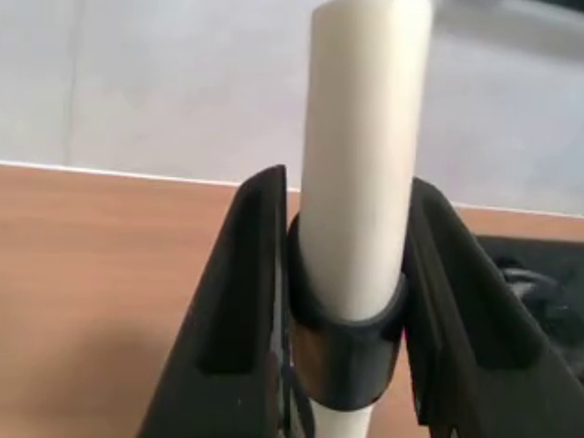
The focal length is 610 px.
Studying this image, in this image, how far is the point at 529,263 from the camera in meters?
0.971

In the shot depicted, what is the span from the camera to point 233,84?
0.790m

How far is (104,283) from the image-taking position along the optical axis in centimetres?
67.8

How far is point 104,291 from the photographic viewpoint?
67.2 cm

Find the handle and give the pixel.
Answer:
[365, 158]

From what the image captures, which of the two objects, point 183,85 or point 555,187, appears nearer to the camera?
point 183,85

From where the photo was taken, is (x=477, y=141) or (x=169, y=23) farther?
(x=477, y=141)

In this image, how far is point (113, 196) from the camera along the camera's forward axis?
2.562 feet

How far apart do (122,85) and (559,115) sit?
699 mm

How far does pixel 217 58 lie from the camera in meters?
0.757

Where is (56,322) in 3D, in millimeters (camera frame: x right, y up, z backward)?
(-243, -108, -623)

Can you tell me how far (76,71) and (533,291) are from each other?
715mm

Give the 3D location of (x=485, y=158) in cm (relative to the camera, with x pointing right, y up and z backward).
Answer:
(33.4, 10.5, -102.1)

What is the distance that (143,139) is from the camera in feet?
2.701

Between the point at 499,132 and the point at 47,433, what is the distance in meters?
0.795

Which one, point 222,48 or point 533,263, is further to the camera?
point 533,263

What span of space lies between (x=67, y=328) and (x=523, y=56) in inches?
28.42

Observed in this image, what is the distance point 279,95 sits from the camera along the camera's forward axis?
0.821m
